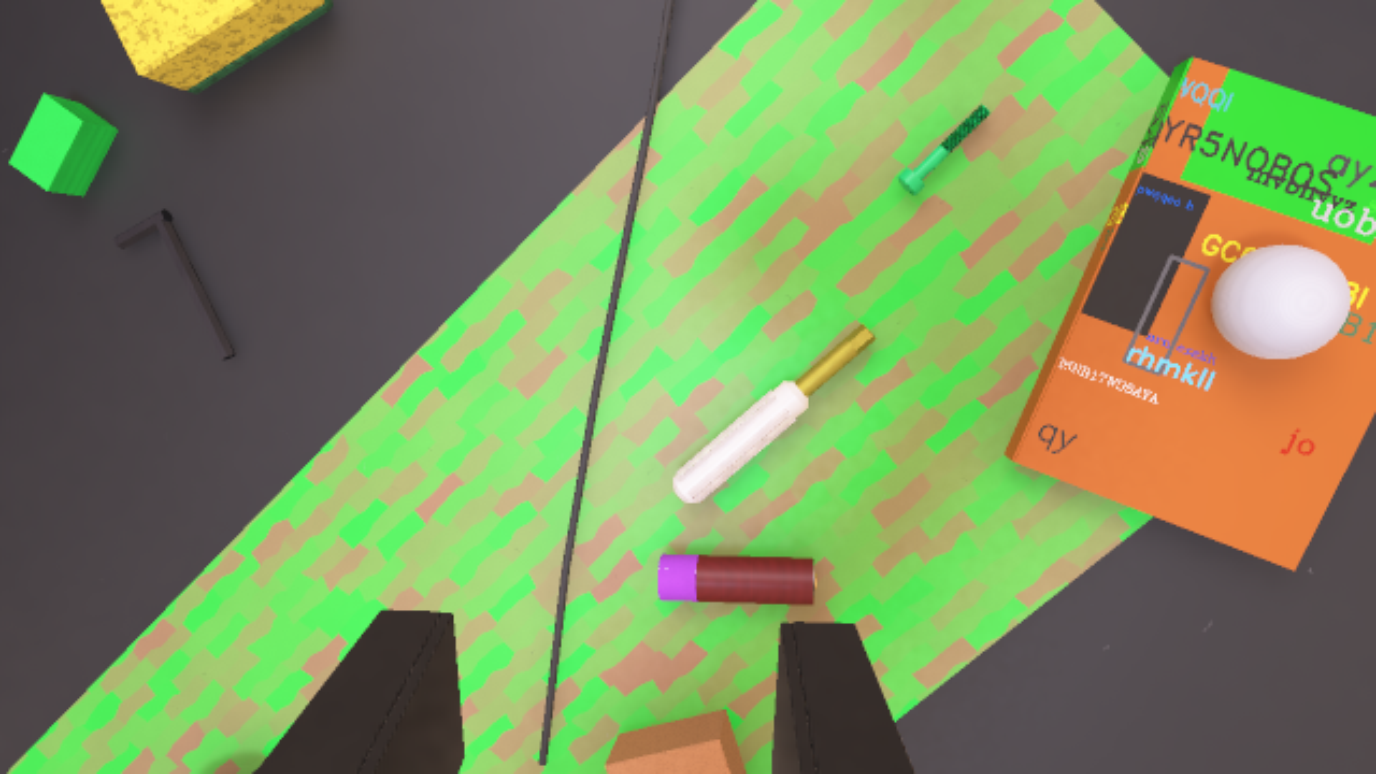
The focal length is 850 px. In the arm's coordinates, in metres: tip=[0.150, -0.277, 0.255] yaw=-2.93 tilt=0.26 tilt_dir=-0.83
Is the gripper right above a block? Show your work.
Block: pixel (63, 145)
Where the gripper would land: (757, 417)
Gap right in the picture ~ -0.338 m
Gap up in the picture ~ 0.119 m
Picture right, in the arm's axes = (cos(yaw), sin(yaw)) = (cos(-2.93), sin(-2.93)) = (-0.978, -0.210)
Picture up, in the arm's axes = (-sin(yaw), cos(yaw)) = (0.210, -0.978)
Move = gap right * picture right + gap up * picture up = -0.338 * (-0.978, -0.210) + 0.119 * (0.210, -0.978) = (0.356, -0.045) m
Target = tip + move = (0.150, -0.277) + (0.356, -0.045) = (0.506, -0.322) m
Length of the move = sqrt(0.356**2 + (-0.045)**2) = 0.359 m
Lined up (within 0.02 m)? 0.359 >= 0.02, so no
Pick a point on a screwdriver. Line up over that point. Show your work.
Screwdriver: pixel (762, 422)
Where the gripper would land: (757, 417)
Gap right in the picture ~ 0.003 m
Gap up in the picture ~ -0.002 m
Picture right, in the arm's axes = (cos(yaw), sin(yaw)) = (cos(-2.93), sin(-2.93)) = (-0.978, -0.210)
Picture up, in the arm's axes = (-sin(yaw), cos(yaw)) = (0.210, -0.978)
Move = gap right * picture right + gap up * picture up = 0.003 * (-0.978, -0.210) + (-0.002) * (0.210, -0.978) = (-0.003, 0.001) m
Target = tip + move = (0.150, -0.277) + (-0.003, 0.001) = (0.147, -0.276) m
Length of the move = sqrt((-0.003)**2 + 0.001**2) = 0.003 m
Lined up before moving (within 0.02 m)? 0.003 < 0.02, so yes
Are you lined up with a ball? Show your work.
Ball: pixel (1280, 302)
Where the gripper would land: (757, 417)
Gap right in the picture ~ 0.187 m
Gap up in the picture ~ 0.055 m
Picture right, in the arm's axes = (cos(yaw), sin(yaw)) = (cos(-2.93), sin(-2.93)) = (-0.978, -0.210)
Picture up, in the arm's axes = (-sin(yaw), cos(yaw)) = (0.210, -0.978)
Move = gap right * picture right + gap up * picture up = 0.187 * (-0.978, -0.210) + 0.055 * (0.210, -0.978) = (-0.171, -0.093) m
Target = tip + move = (0.150, -0.277) + (-0.171, -0.093) = (-0.021, -0.370) m
Length of the move = sqrt((-0.171)**2 + (-0.093)**2) = 0.195 m
Lined up (within 0.02 m)? 0.195 >= 0.02, so no
